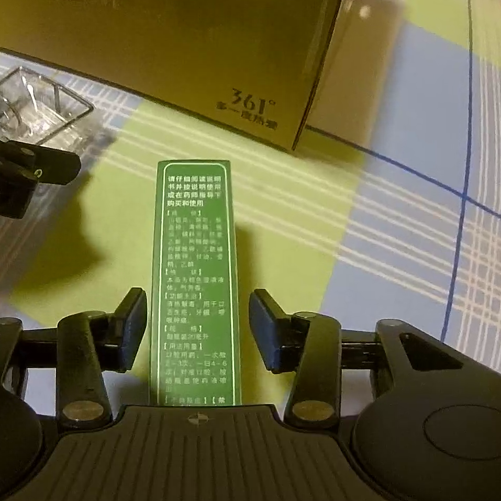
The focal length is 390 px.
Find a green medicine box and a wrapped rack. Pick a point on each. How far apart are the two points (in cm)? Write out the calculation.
Green medicine box: pixel (195, 276), depth ≈ 10.8 cm
Wrapped rack: pixel (36, 114), depth ≈ 21.5 cm
Difference in the image plane ≈ 11.9 cm
Depth difference = 21.5 - 10.8 = 10.7 cm
Distance = sqrt(difference in the image plane^2 + depth difference^2) = sqrt(11.9^2 + 10.7^2) = 16.0 cm
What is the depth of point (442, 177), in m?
0.22
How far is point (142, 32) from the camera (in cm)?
19.3
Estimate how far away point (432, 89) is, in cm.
25.3
